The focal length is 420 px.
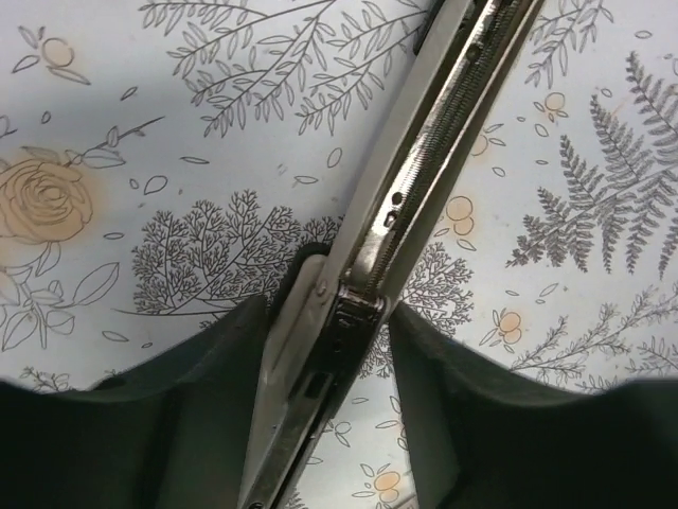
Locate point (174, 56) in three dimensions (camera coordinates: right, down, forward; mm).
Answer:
(-47, -60, 123)

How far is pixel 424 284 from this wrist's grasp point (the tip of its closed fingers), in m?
0.043

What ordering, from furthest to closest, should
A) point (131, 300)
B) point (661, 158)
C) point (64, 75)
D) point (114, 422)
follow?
point (661, 158) → point (131, 300) → point (64, 75) → point (114, 422)

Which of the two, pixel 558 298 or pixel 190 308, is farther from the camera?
pixel 558 298

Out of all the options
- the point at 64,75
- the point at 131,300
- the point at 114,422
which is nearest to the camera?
the point at 114,422

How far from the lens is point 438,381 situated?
0.079 meters

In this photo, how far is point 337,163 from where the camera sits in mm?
144

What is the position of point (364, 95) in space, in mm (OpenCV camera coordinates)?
(11, -54, 138)

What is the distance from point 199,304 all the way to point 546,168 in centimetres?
14.2

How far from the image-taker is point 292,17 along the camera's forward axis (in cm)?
12.7

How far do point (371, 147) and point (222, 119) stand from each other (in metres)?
0.050

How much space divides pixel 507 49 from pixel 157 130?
106 mm

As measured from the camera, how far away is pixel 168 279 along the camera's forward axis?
14.4cm

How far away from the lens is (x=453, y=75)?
114mm

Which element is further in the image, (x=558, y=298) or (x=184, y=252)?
(x=558, y=298)

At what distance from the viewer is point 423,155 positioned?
0.118m

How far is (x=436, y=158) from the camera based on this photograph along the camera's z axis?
4.68 inches

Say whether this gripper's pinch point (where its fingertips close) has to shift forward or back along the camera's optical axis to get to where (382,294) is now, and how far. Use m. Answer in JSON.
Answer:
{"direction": "back", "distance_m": 0.021}

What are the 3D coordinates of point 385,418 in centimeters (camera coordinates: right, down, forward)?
(2.4, 7.1, 18.4)

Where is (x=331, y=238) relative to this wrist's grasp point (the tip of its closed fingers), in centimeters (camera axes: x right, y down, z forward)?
(0.1, -2.5, 0.2)

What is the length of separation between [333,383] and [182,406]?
7.2 cm

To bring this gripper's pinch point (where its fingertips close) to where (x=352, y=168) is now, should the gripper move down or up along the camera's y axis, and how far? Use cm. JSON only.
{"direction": "up", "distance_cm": 4.9}

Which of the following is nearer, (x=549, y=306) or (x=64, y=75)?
(x=64, y=75)

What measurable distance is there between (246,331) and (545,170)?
129mm

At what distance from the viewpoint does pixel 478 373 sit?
8.0 cm

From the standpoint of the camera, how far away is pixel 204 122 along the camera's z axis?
13.1 cm

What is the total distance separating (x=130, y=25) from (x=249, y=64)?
0.035 meters
